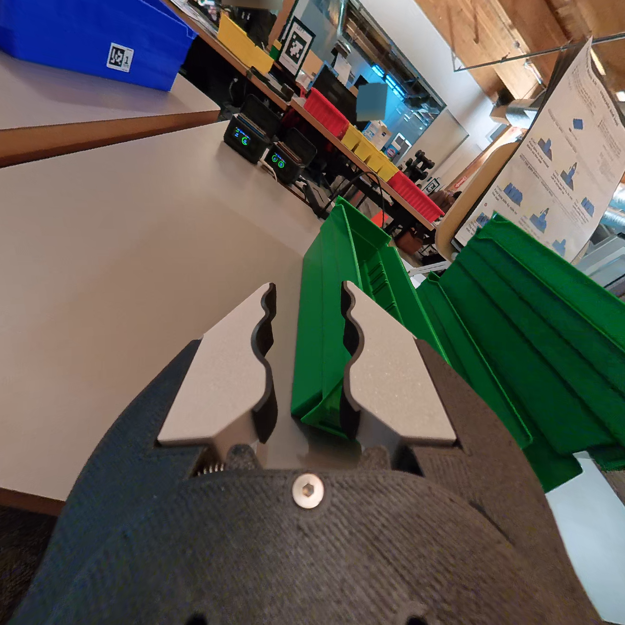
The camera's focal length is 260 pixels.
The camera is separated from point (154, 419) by 6.7 centimetres.
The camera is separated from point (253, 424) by 6.9 centimetres.
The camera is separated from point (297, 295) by 33.5 centimetres.
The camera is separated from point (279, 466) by 18.4 centimetres.
